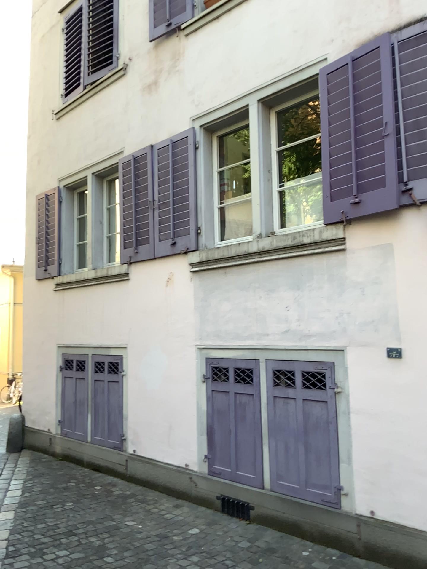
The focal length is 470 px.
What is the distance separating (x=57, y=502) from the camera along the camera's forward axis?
15.4 ft

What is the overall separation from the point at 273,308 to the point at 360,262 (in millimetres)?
916

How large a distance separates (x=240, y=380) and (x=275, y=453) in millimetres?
735

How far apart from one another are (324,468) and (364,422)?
564 millimetres

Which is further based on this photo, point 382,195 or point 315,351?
point 315,351

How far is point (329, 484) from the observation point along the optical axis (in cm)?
383

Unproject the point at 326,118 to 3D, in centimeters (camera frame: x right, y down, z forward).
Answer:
(94, -138, 394)

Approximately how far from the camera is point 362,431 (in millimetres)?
3650

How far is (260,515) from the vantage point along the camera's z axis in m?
4.23

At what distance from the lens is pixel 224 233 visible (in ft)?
15.8

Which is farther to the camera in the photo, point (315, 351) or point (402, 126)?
point (315, 351)

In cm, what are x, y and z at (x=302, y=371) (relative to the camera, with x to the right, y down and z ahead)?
(76, 76, 407)

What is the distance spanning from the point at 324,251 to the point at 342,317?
0.58 m

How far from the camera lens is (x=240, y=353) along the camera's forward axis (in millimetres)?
4527

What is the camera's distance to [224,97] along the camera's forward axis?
4.85 metres

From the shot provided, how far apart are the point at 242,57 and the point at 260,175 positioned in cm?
126

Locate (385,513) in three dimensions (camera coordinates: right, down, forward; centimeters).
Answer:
(125, 169, 347)

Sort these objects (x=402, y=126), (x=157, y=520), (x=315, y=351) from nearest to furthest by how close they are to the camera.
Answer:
(x=402, y=126), (x=315, y=351), (x=157, y=520)

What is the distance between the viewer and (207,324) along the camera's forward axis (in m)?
4.84

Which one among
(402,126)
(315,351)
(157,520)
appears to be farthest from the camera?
(157,520)

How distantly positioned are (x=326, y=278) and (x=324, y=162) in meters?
0.97

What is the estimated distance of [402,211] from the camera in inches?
138
